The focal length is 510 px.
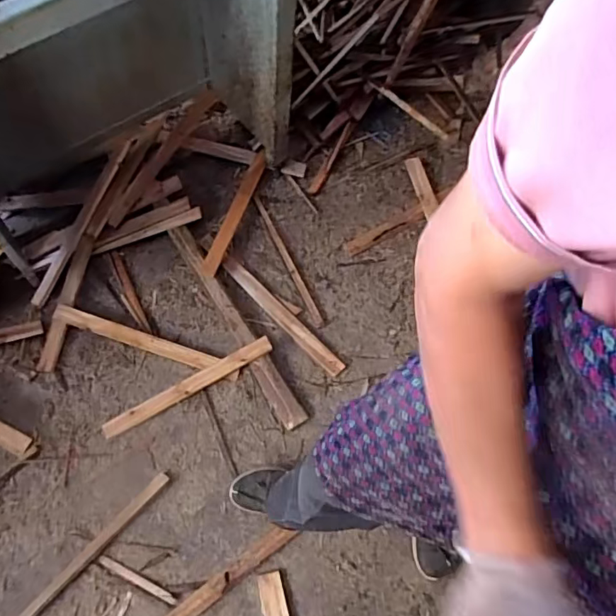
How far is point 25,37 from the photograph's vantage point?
852mm

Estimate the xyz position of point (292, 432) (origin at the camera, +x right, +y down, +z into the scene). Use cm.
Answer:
(-4.7, 32.6, 129.9)

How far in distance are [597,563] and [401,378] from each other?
25.6 centimetres

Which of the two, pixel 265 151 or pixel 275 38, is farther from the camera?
pixel 265 151

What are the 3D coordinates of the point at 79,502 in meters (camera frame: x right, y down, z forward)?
(-0.564, 0.479, 1.167)

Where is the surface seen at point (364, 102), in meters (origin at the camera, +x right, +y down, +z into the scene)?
(0.167, -0.643, 1.696)

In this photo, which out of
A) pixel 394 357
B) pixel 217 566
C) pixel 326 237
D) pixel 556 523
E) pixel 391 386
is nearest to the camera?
pixel 556 523

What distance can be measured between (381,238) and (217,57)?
716mm

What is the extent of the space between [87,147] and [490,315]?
4.953ft

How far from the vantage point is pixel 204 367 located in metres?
1.346

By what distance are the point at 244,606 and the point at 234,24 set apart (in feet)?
4.631

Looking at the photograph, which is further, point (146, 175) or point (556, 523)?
point (146, 175)

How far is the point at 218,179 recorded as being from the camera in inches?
65.10

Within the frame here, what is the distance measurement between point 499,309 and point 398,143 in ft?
4.839

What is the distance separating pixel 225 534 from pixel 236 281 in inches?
27.15

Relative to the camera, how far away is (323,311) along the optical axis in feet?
4.835

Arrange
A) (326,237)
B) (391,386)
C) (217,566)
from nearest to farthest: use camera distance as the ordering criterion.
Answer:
(391,386)
(217,566)
(326,237)

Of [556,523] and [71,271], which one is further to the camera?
[71,271]

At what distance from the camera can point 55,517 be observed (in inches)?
45.02

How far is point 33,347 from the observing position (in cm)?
133.9

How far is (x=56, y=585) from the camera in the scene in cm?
107.1

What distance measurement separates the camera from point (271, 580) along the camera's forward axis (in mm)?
1125

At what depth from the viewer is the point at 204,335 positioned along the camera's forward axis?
4.618 ft
